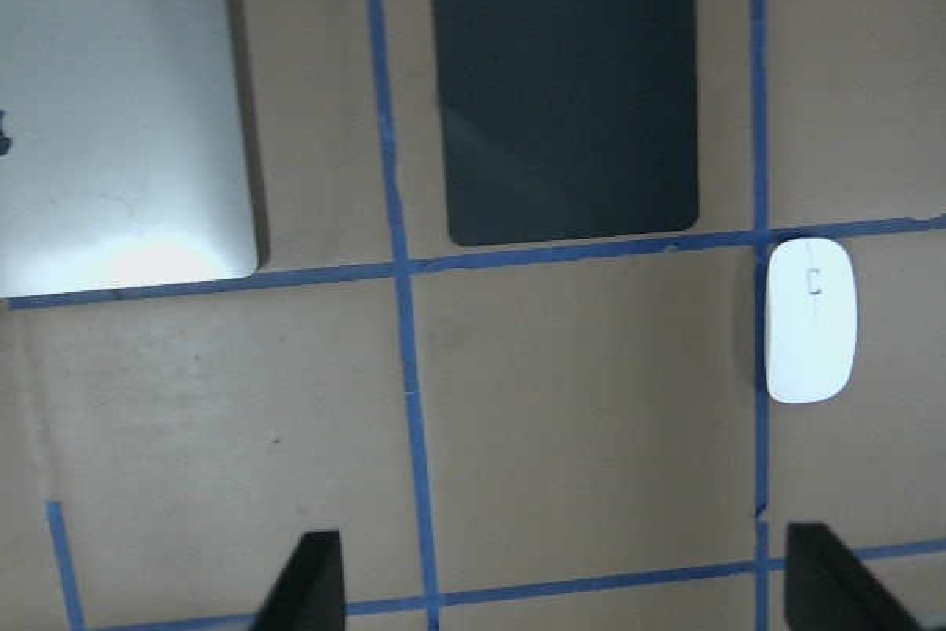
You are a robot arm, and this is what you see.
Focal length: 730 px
How far past the fingertips, in the pointing direction, is the mouse located at (808, 319)?
Answer: 0.330 m
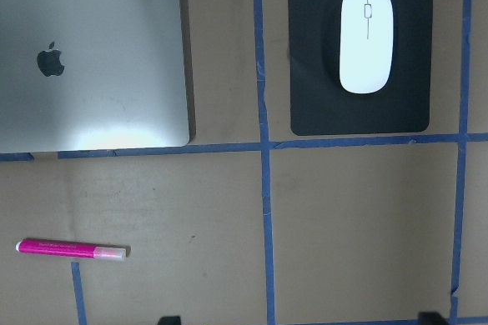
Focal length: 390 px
How far past the fingertips, in the pointing direction, is the mouse located at (366, 40)?
Answer: 0.289 m
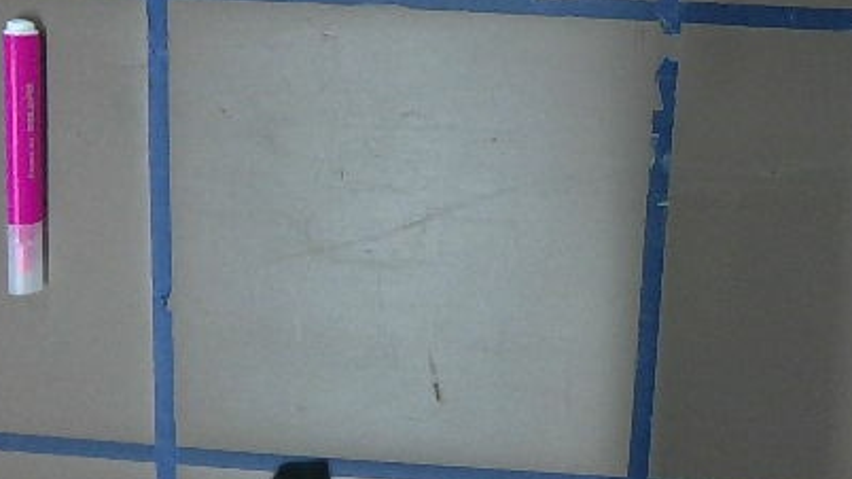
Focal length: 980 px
How far past the fingertips, in the pointing direction, is the pen located at (24, 157)?
Answer: 0.313 m
